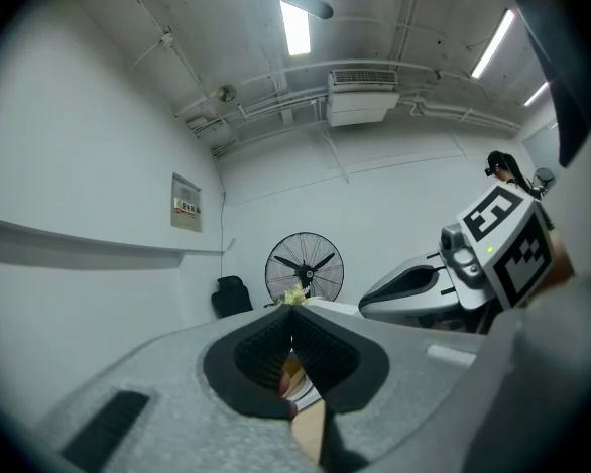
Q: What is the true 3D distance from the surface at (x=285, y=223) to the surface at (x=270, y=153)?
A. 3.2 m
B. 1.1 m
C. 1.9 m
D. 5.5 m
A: B. 1.1 m
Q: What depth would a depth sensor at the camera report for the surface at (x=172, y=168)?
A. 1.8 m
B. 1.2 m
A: B. 1.2 m
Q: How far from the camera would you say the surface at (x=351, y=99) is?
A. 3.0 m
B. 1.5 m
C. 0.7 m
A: B. 1.5 m
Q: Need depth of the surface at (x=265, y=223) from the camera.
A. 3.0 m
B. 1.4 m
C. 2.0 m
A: C. 2.0 m
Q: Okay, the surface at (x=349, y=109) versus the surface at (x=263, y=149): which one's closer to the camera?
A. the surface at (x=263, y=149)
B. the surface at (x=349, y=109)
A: B. the surface at (x=349, y=109)
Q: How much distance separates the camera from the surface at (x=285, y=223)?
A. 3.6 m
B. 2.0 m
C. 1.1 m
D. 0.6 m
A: B. 2.0 m
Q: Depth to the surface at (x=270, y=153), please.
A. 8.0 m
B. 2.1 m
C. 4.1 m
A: B. 2.1 m
